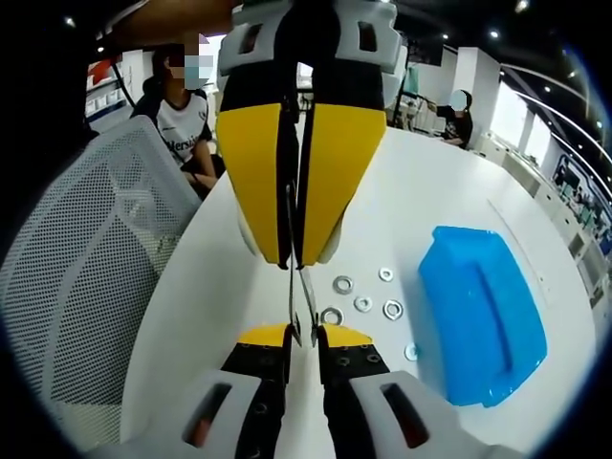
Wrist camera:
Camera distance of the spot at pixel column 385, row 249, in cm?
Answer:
21.3 cm.
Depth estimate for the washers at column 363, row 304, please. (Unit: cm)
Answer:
16.4 cm.
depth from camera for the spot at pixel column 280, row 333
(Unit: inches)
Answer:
3.6 in.
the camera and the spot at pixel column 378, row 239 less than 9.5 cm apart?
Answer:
No.
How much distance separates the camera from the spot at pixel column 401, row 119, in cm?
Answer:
192.2 cm.
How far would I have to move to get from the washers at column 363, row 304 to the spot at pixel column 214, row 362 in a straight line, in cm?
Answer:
13.3 cm.
